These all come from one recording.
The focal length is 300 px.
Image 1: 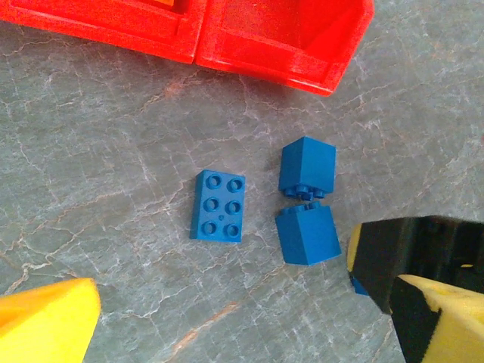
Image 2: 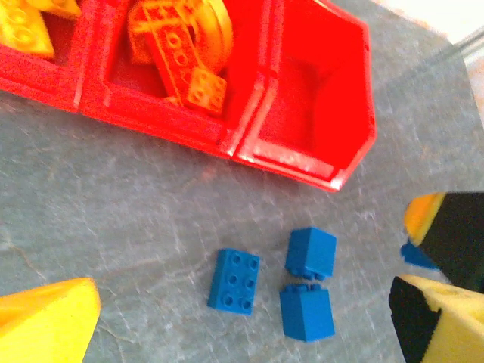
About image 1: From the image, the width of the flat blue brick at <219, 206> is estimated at 3 cm.
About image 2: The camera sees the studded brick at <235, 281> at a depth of 24 cm.
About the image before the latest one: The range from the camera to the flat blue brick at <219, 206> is 20 cm.
